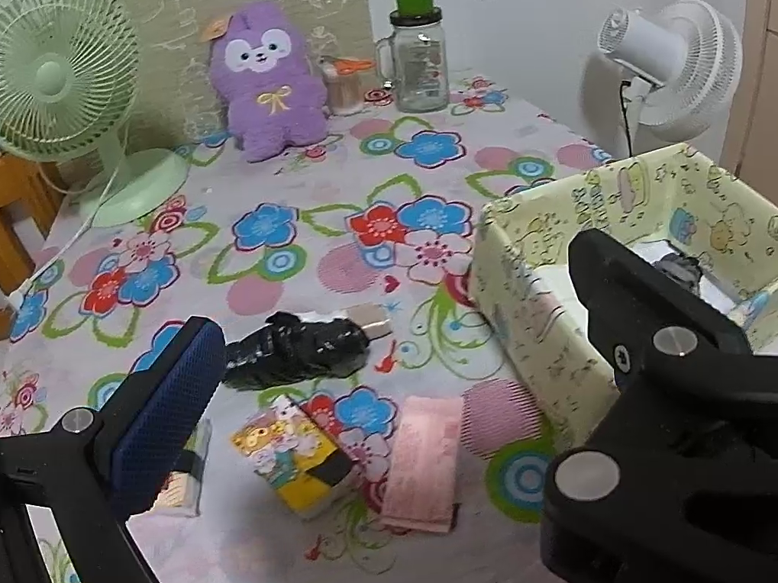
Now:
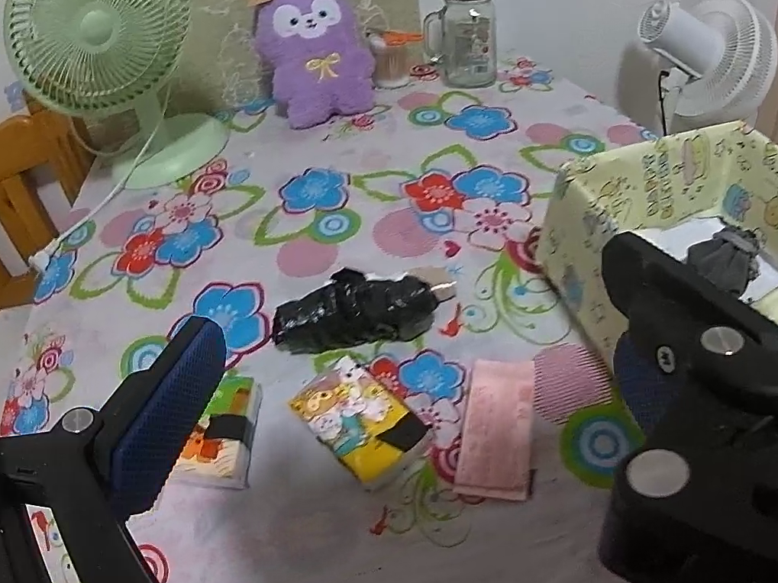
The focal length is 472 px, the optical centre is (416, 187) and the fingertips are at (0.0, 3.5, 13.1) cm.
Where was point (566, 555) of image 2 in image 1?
out of view
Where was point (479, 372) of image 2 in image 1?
[408, 409]
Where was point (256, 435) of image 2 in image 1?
[206, 467]
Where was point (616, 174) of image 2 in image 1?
[543, 210]
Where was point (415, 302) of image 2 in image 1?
[343, 344]
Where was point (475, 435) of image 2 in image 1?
[401, 470]
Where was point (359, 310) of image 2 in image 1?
[292, 352]
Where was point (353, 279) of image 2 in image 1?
[288, 321]
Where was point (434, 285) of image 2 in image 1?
[365, 325]
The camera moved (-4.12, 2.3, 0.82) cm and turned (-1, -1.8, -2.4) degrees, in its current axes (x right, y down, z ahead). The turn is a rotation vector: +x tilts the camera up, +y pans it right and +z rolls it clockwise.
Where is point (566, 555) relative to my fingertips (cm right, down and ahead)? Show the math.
Same point in image 1: out of view, so can't triangulate
Estimated depth ≈ 17.7 cm
Right of the camera ≈ 7.6 cm
Down from the camera ≈ 18.9 cm
Offset = (right, down, depth) - fingertips = (7.6, 18.9, 17.7) - (0.0, 3.5, 13.1) = (7.6, 15.4, 4.6) cm
Between the fingers? no
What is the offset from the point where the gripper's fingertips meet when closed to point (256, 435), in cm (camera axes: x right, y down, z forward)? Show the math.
Same point in image 1: (206, 467)
Lens distortion: too large to triangulate
Estimated depth ≈ 25.2 cm
Right of the camera ≈ -10.0 cm
Down from the camera ≈ 15.5 cm
Offset = (right, down, depth) - fingertips = (-10.0, 15.5, 25.2) - (0.0, 3.5, 13.1) = (-10.0, 12.0, 12.1) cm
Between the fingers? no
